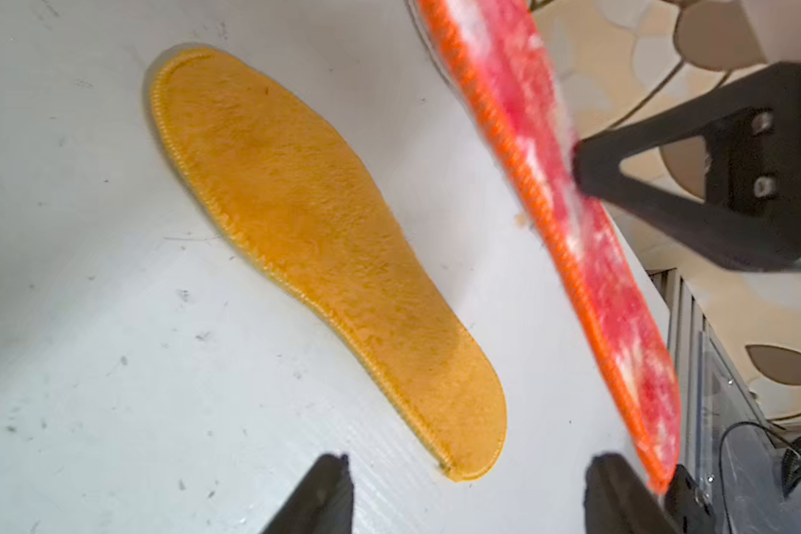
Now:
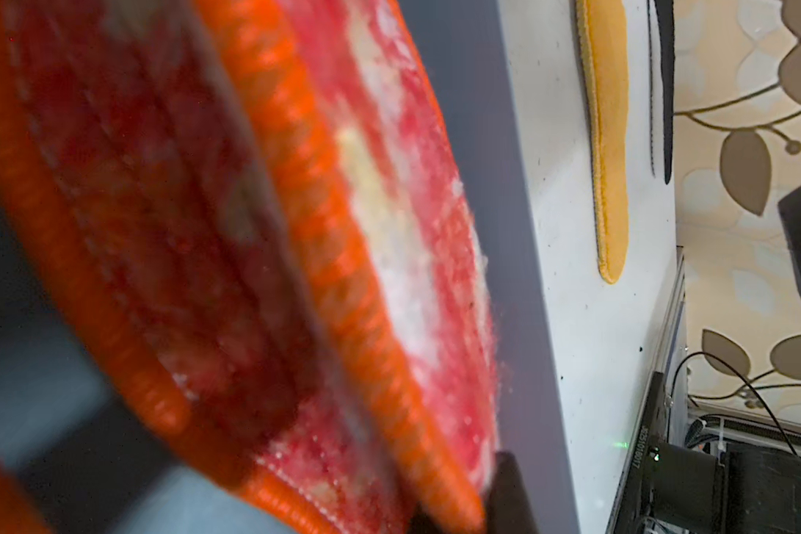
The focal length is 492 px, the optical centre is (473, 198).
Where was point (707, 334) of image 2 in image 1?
[752, 349]
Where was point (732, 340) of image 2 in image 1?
[784, 347]
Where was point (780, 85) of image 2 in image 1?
[685, 61]
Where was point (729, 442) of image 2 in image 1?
out of view
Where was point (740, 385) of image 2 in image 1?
out of view
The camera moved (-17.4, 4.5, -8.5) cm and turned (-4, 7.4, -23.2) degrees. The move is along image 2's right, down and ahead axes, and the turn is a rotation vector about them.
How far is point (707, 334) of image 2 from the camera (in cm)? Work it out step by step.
In image 1: (752, 349)
Lens distortion: small, but non-square pixels can throw off triangulation
Depth ≈ 73.4 cm
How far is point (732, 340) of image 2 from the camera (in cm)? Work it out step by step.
In image 1: (784, 347)
Lens distortion: small, but non-square pixels can throw off triangulation
Depth ≈ 71.9 cm
